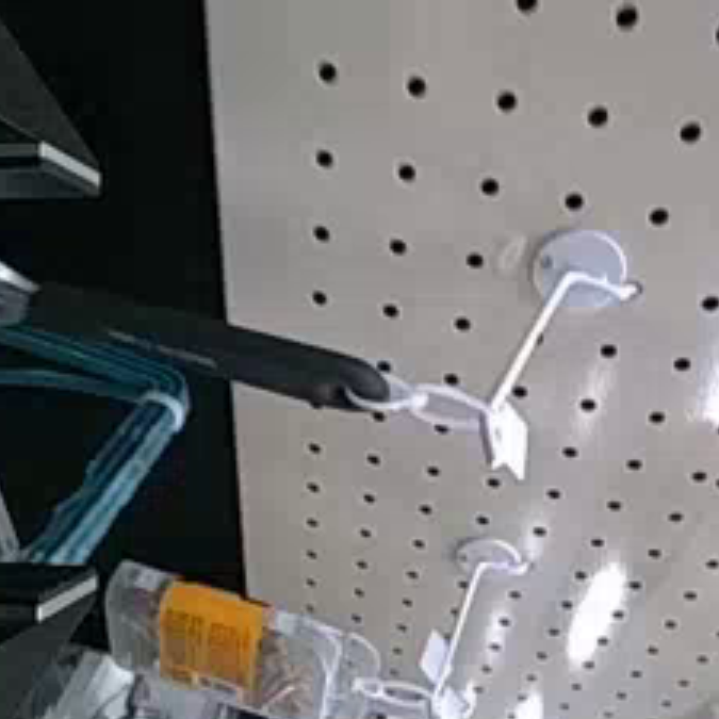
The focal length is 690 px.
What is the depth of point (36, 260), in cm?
33.6
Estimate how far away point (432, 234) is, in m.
0.25
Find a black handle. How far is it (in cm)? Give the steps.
Pixel: (273, 362)
Edges: (204, 371), (217, 321)
Apparent size = sqrt((217 - 204)^2 + (371 - 321)^2) = 52 px
Physical size: about 1.7 cm
Depth = focal length * physical size / apparent size = 690 * 1.7 / 52 = 22.6 cm
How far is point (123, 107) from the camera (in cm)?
27.9
